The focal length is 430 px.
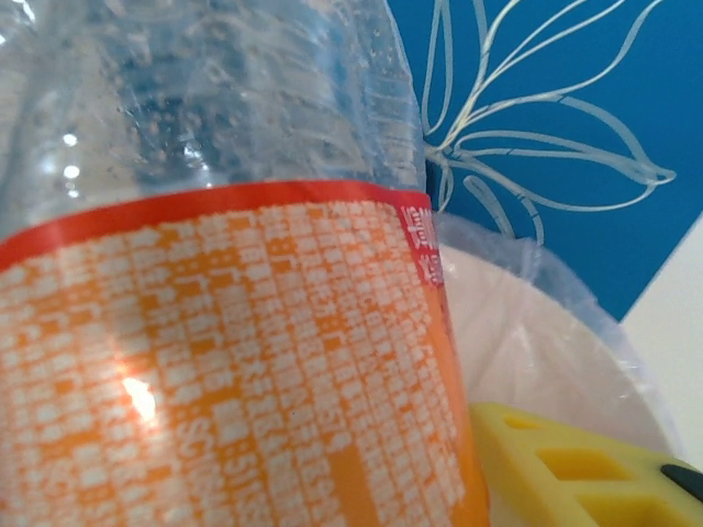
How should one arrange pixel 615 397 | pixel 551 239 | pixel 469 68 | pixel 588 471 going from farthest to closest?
1. pixel 551 239
2. pixel 469 68
3. pixel 615 397
4. pixel 588 471

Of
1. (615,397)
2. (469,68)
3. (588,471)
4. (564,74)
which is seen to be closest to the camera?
(588,471)

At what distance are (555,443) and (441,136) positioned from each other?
0.253 m

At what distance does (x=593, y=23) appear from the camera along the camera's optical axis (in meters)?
0.223

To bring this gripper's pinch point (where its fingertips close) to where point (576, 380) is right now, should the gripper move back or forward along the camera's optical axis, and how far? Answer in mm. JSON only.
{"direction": "forward", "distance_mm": 135}

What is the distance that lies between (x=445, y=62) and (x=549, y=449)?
0.252m

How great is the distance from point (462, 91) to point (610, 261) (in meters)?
0.150

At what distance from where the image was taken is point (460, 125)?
0.284m

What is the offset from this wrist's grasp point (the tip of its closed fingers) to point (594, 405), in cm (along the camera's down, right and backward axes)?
(3.9, 12.4, -12.9)

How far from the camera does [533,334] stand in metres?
0.252

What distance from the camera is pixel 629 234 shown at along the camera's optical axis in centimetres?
27.3

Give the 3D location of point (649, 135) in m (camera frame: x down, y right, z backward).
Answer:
(-0.071, 0.167, -0.239)

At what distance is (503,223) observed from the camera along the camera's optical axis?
0.308 meters

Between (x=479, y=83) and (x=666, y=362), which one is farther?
(x=666, y=362)

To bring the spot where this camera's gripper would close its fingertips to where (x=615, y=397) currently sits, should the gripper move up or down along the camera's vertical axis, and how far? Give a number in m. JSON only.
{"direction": "down", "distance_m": 0.033}

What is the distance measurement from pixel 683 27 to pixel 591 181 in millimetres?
87

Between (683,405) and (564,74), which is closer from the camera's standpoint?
(564,74)

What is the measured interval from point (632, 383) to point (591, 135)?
141 millimetres

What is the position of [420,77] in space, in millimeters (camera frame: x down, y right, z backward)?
(-120, 44, -279)

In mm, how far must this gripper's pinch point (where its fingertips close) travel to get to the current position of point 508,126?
235

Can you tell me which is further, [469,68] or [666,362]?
[666,362]

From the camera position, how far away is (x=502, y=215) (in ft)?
1.002

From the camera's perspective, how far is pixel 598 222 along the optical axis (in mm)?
278

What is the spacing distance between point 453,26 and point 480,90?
40 mm

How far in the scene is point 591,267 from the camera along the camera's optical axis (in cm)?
29.7

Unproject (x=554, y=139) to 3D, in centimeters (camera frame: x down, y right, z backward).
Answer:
(-7.5, 12.4, -26.3)

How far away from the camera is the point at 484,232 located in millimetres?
285
